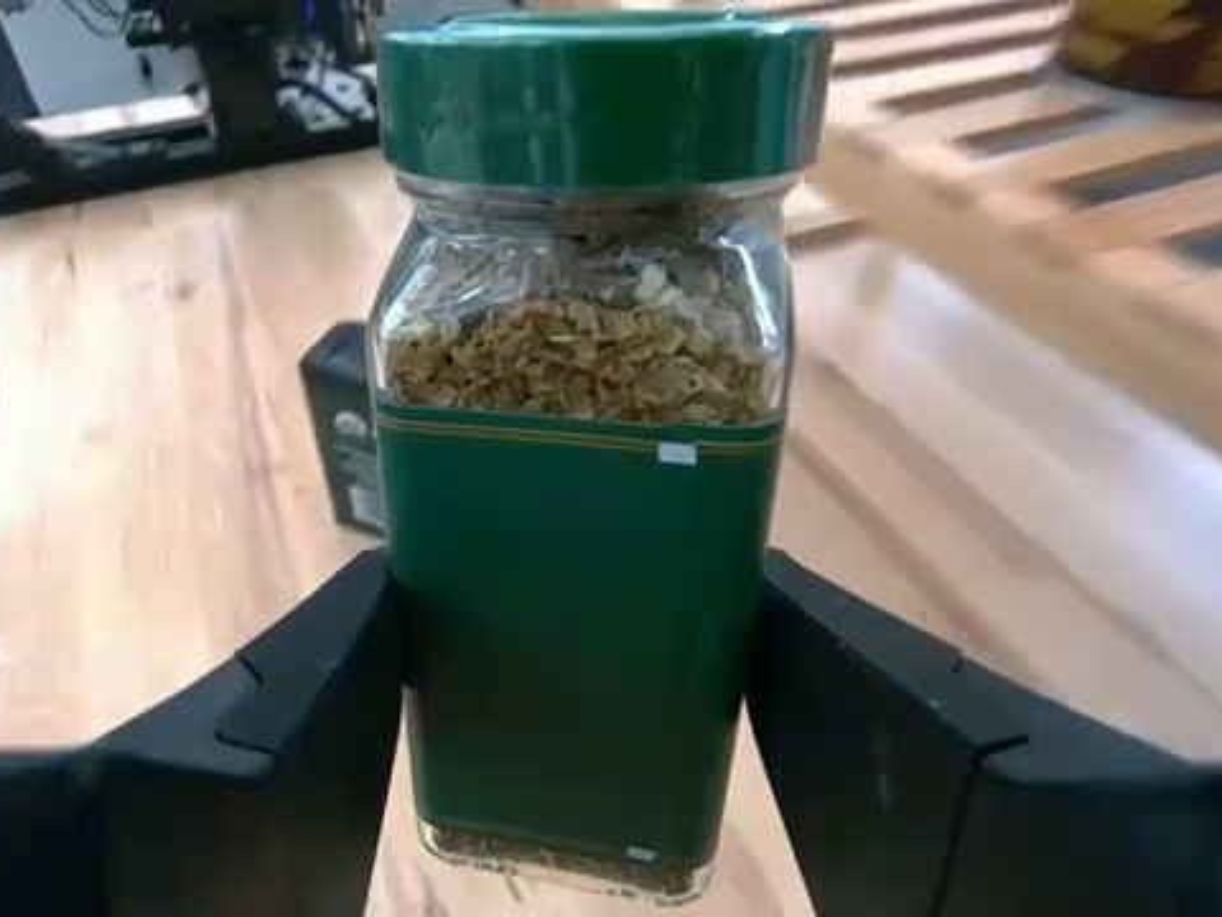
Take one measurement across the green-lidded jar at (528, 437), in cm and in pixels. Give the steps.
Physical size ≈ 4.0 cm
Opposite edges: (377, 422), (777, 464)
Size in pixels = √((777 - 377)² + (464 - 422)²) = 402 px
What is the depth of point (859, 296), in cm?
44.8
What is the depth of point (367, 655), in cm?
7.9
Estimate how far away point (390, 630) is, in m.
0.09
